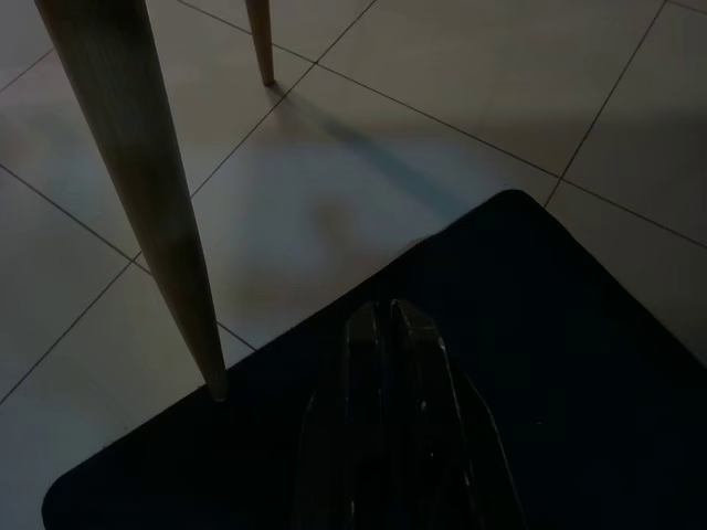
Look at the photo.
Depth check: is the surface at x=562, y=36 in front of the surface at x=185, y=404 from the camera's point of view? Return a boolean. false
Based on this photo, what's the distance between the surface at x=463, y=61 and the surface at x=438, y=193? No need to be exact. approximately 313 millimetres
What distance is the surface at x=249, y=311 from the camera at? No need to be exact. approximately 709 millimetres
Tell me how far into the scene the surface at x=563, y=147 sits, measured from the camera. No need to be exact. approximately 838 millimetres
